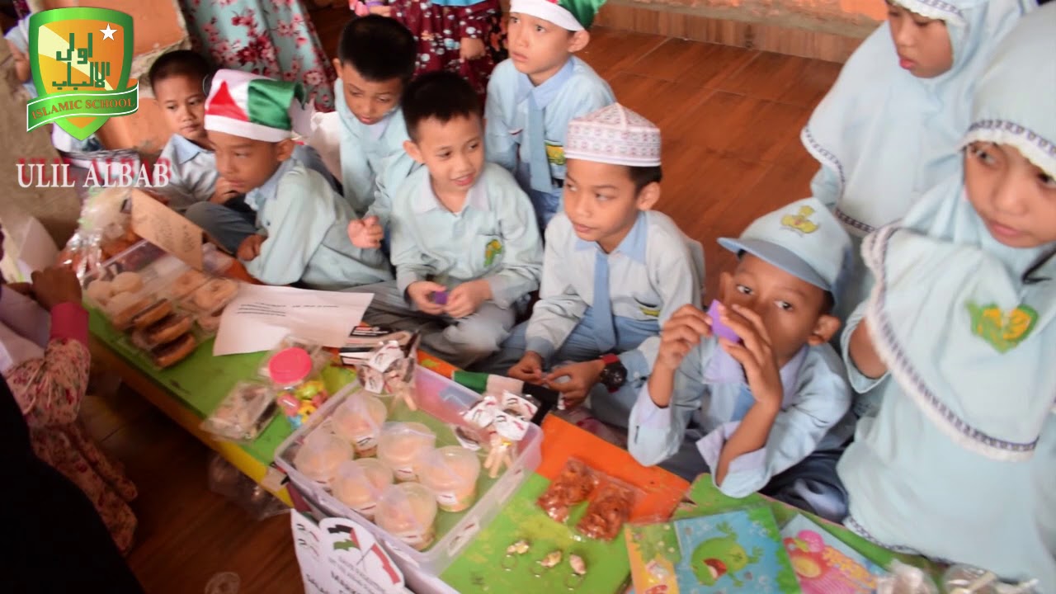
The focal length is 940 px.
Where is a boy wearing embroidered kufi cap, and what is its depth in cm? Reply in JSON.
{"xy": [606, 271], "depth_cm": 193.0}
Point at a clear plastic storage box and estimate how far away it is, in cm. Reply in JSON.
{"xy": [448, 523], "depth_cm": 147.7}
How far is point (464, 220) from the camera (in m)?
2.139
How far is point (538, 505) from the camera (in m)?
1.491
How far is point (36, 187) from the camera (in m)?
2.236
